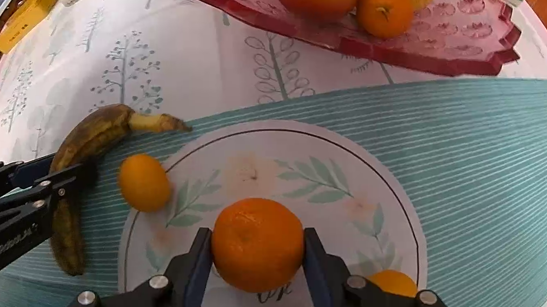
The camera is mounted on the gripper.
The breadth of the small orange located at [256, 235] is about 41 millimetres.
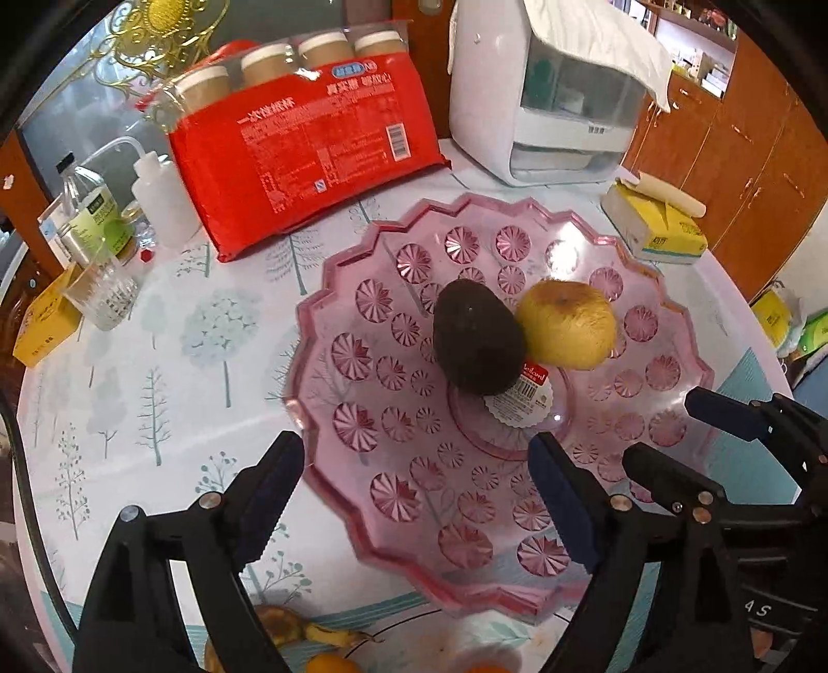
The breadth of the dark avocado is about 57 millimetres.
